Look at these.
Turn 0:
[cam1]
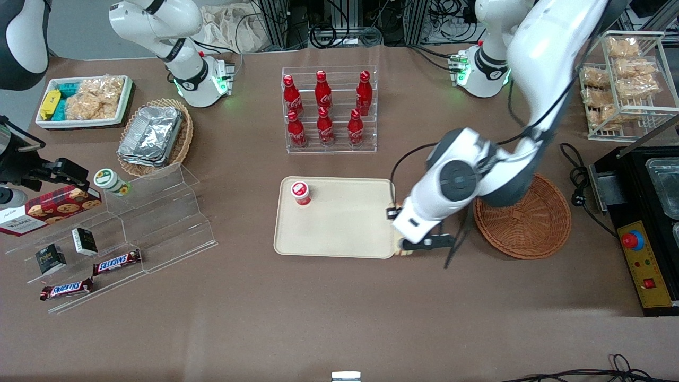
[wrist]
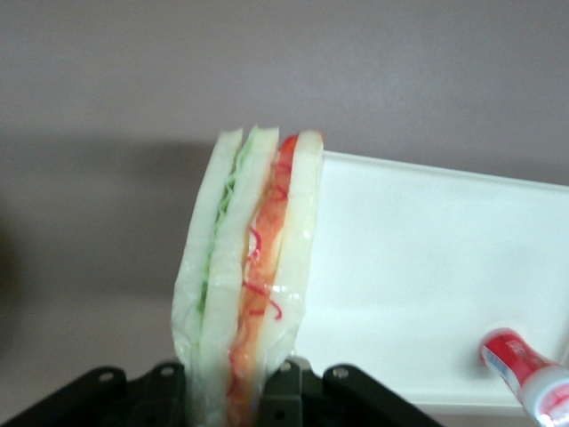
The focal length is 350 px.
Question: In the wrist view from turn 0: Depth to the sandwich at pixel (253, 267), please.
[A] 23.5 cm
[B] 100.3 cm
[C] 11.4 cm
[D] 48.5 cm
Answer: C

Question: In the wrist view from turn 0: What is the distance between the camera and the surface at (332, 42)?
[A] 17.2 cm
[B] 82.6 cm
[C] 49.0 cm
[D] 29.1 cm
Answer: D

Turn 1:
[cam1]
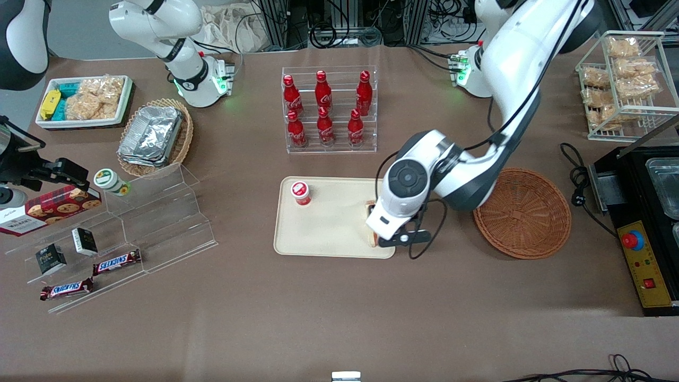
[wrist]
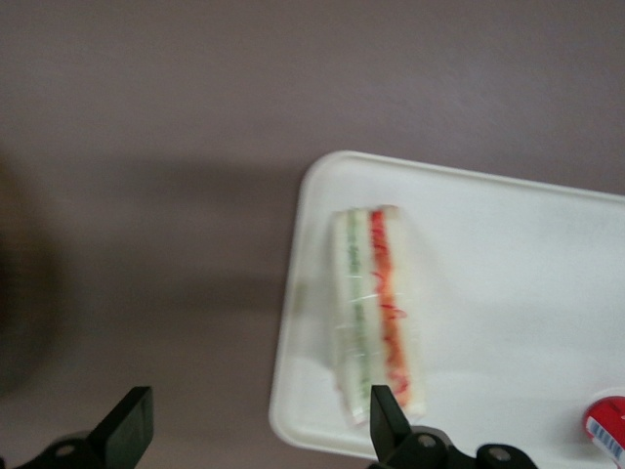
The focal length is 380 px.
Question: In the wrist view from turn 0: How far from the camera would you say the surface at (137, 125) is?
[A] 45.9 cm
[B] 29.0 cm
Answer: B

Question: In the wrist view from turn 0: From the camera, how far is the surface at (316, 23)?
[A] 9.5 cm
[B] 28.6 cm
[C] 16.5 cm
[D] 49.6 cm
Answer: B

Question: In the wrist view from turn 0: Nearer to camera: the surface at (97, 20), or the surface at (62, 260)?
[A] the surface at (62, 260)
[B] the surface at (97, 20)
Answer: B

